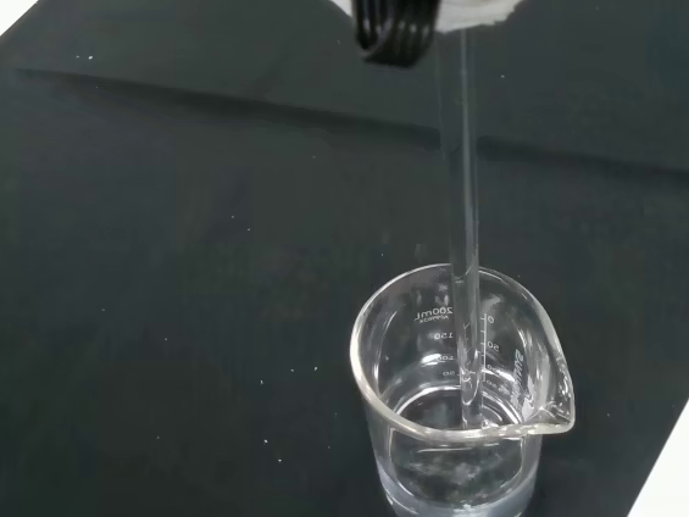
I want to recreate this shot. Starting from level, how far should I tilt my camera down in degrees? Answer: 51°
